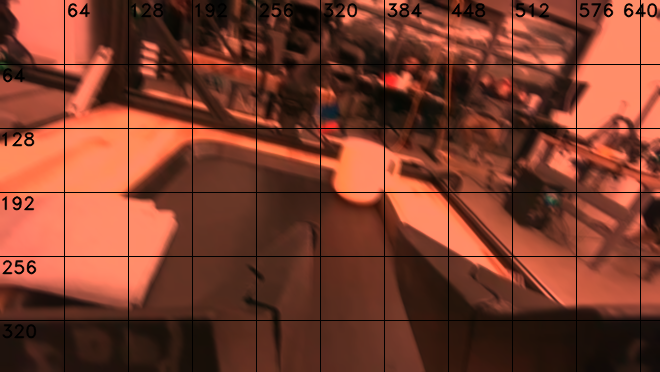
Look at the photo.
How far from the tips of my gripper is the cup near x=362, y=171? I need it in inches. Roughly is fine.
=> 18 inches
